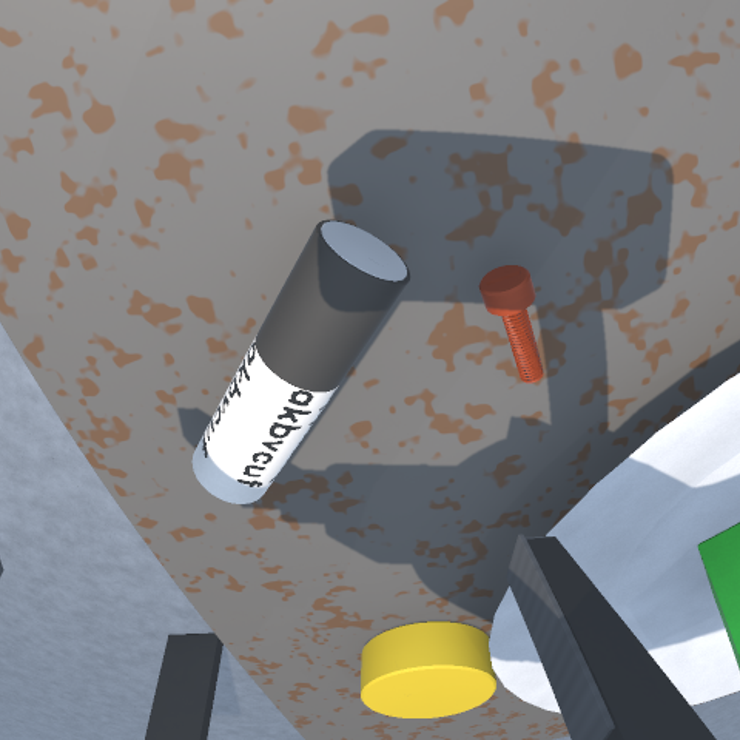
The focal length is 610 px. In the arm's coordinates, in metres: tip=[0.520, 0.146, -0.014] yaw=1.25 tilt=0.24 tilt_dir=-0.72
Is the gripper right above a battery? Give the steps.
Battery: pixel (298, 358)
Where the gripper would land: (280, 374)
Gap right in the image ≈ 0.004 m
Gap up in the image ≈ 0.004 m
Image right, in the arm's axes = (cos(yaw), sin(yaw)) = (cos(1.25), sin(1.25)) = (0.315, 0.949)
Image up, in the arm's axes = (-sin(yaw), cos(yaw)) = (-0.949, 0.315)
Move = gap right * image right + gap up * image up = 0.004 * (0.315, 0.949) + 0.004 * (-0.949, 0.315) = (-0.003, 0.005) m
Target = tip + move = (0.520, 0.146) + (-0.003, 0.005) = (0.517, 0.151) m
Distance to move = sqrt((-0.003)^2 + 0.005^2) = 0.006 m
Lined up (within 0.02 m)? 0.006 < 0.02, so yes
